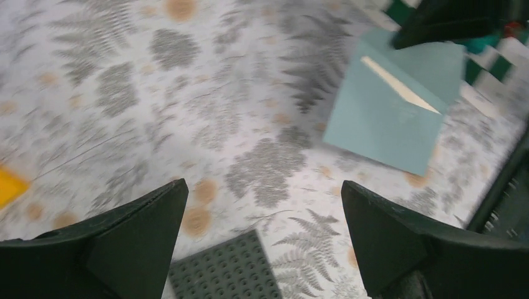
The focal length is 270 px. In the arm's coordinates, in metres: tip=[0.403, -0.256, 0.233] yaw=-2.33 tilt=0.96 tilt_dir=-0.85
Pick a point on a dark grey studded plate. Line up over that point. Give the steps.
Dark grey studded plate: pixel (226, 272)
Where the gripper would land: (244, 178)
Offset right in the picture ≈ -0.022 m
Offset up in the picture ≈ -0.120 m
Picture right, in the arm's axes = (cos(yaw), sin(yaw)) = (cos(-2.33), sin(-2.33)) = (-0.688, -0.725)
Picture up, in the arm's axes = (-sin(yaw), cos(yaw)) = (0.725, -0.688)
Move = offset right × picture right + offset up × picture up = -0.022 × (-0.688, -0.725) + (-0.120) × (0.725, -0.688) = (-0.072, 0.099) m
New position = tip + move = (0.403, -0.256) + (-0.072, 0.099) = (0.331, -0.157) m
Distance to move = √((-0.072)² + 0.099²) = 0.122 m
Lined up already (within 0.02 m)? 0.122 ≥ 0.02, so no
